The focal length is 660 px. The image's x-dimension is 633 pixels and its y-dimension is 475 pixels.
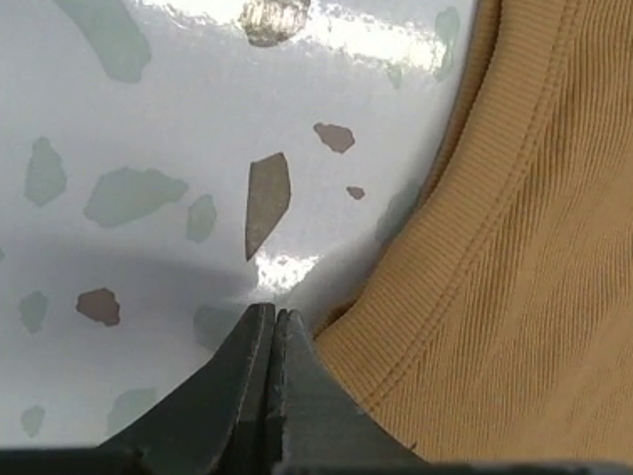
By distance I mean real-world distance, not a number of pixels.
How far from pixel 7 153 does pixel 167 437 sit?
84mm

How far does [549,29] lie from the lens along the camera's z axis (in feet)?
0.517

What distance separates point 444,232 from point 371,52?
0.155 feet

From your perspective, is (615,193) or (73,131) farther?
(615,193)

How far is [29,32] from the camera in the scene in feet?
0.420

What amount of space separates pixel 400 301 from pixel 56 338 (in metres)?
0.082

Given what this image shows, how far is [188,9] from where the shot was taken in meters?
0.137

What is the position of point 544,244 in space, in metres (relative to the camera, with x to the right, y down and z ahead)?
(0.061, 0.002, 0.176)

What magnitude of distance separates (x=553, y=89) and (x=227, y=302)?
97 mm

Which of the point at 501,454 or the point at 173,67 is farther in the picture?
the point at 501,454

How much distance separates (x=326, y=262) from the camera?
0.555 ft

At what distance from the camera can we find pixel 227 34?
14.2cm

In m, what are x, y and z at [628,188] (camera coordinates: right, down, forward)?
(0.089, -0.014, 0.185)

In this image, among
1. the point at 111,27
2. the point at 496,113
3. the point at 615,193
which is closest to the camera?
the point at 111,27

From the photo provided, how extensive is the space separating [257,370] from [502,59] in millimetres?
102

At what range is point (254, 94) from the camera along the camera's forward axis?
0.486 feet

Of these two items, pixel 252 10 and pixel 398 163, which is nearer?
pixel 252 10

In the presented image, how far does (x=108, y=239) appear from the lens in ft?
0.484

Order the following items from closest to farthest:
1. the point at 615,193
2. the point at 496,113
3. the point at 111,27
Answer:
1. the point at 111,27
2. the point at 496,113
3. the point at 615,193

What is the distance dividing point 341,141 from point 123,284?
0.203ft

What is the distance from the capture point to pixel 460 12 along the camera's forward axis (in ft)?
0.522

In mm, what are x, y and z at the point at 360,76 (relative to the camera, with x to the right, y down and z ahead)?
(10, -39, 156)

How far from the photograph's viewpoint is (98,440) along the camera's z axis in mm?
163
